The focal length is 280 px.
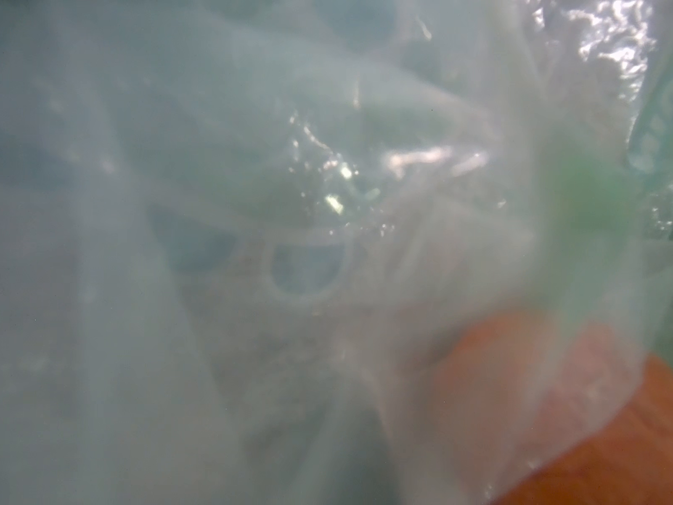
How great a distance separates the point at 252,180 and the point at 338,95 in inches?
1.04

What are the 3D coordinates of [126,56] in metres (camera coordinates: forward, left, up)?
(0.059, 0.041, 0.036)

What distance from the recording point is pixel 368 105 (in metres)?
0.07

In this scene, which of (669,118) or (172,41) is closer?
(172,41)

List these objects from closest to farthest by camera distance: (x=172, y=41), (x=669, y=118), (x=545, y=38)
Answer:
(x=172, y=41), (x=545, y=38), (x=669, y=118)

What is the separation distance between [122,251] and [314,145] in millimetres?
47

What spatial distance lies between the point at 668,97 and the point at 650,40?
0.03 m

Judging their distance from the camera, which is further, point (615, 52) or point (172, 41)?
point (615, 52)

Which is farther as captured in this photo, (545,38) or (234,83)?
(545,38)

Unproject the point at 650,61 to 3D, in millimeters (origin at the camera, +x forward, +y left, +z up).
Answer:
(125, -150, 85)

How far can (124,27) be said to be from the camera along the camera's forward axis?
0.06m

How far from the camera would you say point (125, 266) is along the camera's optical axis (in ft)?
0.22

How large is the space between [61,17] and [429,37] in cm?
7.5

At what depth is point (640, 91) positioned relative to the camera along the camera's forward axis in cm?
12.5

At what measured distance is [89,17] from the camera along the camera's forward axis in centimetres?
5.6

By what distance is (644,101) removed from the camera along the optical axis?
0.417ft

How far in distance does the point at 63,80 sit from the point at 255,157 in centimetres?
3.7

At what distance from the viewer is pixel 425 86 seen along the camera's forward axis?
7.0cm

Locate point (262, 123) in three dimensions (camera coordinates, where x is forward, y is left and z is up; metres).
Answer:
(0.062, 0.016, 0.026)

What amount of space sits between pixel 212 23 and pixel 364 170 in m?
0.04

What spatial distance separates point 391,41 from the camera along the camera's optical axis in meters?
0.07

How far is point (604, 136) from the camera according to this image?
4.64 inches

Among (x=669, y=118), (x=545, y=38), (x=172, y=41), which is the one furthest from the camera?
(x=669, y=118)
